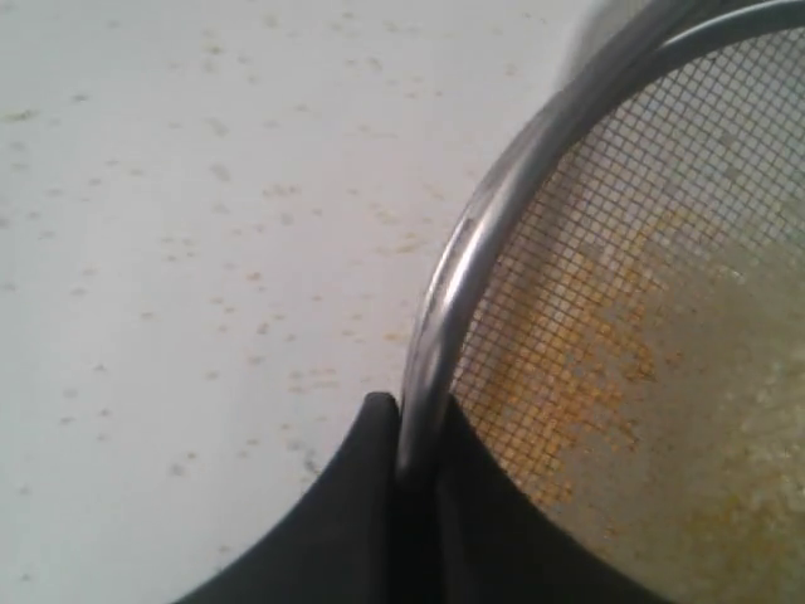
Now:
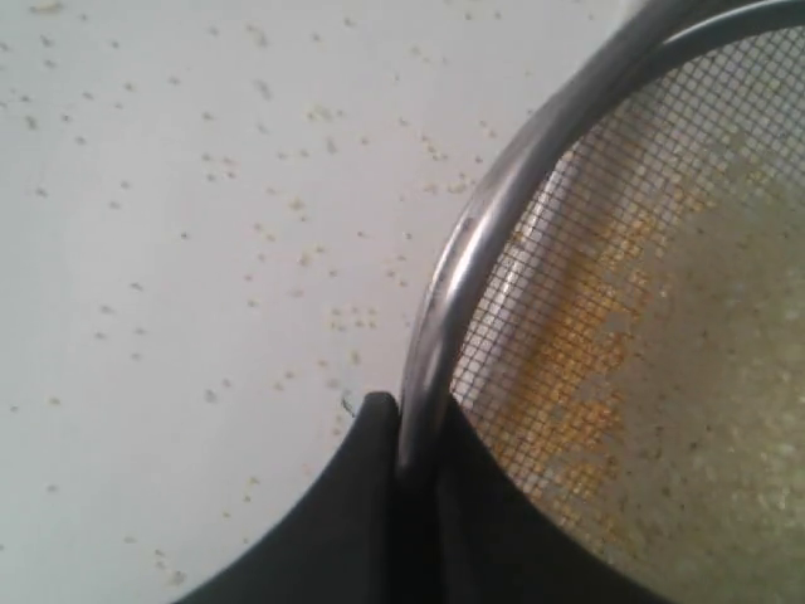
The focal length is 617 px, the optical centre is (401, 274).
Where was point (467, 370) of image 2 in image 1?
hidden
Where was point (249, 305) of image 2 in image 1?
[211, 372]
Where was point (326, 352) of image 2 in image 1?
[288, 414]
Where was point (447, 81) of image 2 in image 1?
[389, 152]
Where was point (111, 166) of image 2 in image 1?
[73, 248]
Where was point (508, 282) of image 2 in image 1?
hidden
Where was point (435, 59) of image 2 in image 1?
[377, 134]
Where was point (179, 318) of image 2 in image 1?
[142, 391]
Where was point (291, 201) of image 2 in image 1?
[248, 271]
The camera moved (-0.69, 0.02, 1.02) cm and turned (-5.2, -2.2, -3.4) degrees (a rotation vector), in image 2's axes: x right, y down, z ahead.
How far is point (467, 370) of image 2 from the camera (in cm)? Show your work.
In image 1: hidden, so can't triangulate
Depth ≈ 17.7 cm
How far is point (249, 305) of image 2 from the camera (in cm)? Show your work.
In image 1: (211, 372)
Lens distortion: small
With the camera's turn undone = (211, 372) rotated by (5.2, 2.2, 3.4) degrees = (235, 304)
Shift in x = 235 - 249 = -14 px
Pixels from centre = 235 - 401 = -166 px
Depth = (focal length · move right - pixels from centre · move ahead) / shift = (617 · (-0.69) - (-166) · 1.02) / (-14) = (-425.73 - (-169.32)) / (-14) = -256.41 / (-14) = 18.3 cm
